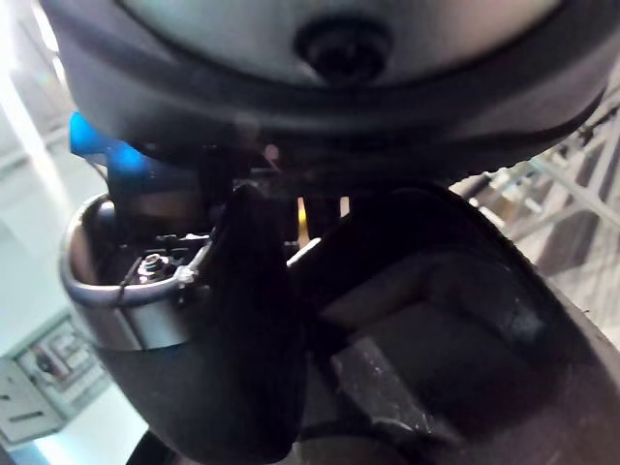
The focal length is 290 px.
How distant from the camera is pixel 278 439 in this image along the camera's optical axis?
0.231 ft

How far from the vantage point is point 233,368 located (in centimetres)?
6.1

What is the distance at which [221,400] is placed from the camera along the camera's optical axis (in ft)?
0.202

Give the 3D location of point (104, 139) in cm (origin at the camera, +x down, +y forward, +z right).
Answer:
(-2.0, 6.1, -4.4)

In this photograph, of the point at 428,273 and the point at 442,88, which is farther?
the point at 428,273

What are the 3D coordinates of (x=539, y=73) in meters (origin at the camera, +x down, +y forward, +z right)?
(-0.026, 0.046, 0.036)

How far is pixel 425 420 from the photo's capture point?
0.217 feet

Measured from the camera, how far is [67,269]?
55 mm

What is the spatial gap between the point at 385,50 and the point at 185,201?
0.150 feet

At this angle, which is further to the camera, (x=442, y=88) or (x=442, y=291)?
(x=442, y=291)

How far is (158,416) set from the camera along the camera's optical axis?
61 millimetres

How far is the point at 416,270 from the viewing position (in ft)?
0.231

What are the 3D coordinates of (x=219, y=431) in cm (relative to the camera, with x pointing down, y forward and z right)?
(4.3, 6.4, -2.1)

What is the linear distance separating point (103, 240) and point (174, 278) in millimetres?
25

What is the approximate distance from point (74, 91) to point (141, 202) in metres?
0.024

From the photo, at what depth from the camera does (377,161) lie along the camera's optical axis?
0.062m

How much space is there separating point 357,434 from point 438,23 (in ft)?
0.276

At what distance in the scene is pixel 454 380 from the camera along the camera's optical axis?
0.213 feet

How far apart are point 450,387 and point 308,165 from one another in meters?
0.058
